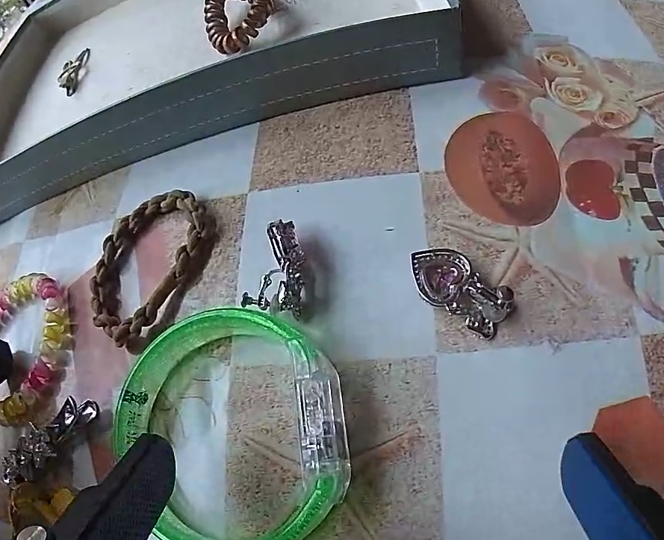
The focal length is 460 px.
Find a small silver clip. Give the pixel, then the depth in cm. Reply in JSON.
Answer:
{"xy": [75, 70], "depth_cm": 25.0}

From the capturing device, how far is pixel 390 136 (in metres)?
0.169

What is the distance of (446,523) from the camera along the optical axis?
0.106m

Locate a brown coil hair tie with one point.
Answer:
(239, 16)

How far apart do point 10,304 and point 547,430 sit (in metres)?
0.221

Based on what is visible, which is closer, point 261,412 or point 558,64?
point 261,412

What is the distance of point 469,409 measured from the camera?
11.9 centimetres

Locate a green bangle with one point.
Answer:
(230, 433)

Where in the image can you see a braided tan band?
(155, 268)

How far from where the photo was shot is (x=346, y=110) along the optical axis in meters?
0.181

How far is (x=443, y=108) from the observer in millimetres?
171

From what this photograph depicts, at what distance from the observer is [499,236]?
0.461 ft

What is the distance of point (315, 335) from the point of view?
0.140 metres

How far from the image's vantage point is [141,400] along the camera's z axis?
0.444ft

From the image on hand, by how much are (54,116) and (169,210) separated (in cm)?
14.3

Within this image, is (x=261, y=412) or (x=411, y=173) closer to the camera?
(x=261, y=412)

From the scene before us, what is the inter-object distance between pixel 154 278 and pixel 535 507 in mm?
148

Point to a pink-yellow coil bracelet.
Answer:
(28, 350)

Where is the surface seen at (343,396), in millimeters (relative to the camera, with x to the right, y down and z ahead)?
(3, 36, 129)

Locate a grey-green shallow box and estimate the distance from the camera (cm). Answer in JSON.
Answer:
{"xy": [200, 126], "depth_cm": 18.5}

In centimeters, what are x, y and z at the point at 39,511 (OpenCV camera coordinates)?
(-10.7, 8.3, 12.3)

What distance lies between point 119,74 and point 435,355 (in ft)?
0.775

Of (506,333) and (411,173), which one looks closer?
(506,333)
